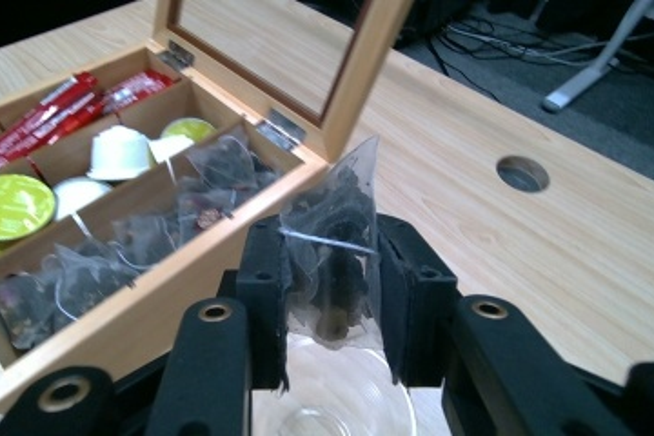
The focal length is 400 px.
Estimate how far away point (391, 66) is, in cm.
48.4
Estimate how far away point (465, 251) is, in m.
0.324
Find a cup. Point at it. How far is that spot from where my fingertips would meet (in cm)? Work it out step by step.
Where the fingertips would meet: pixel (324, 240), depth ≈ 11.2 cm
Cup: pixel (122, 158), depth ≈ 28.4 cm
Ahead = object depth − fingertip depth = 28.4 − 11.2 = 17.2 cm
Right of the fingertips ≈ -13.2 cm
Down from the fingertips ≈ -4.9 cm
Distance = √(ahead² + right² + down²) = √(17.2² + (-13.2)² + (-4.9)²) = 22.2 cm
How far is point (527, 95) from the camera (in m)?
1.541
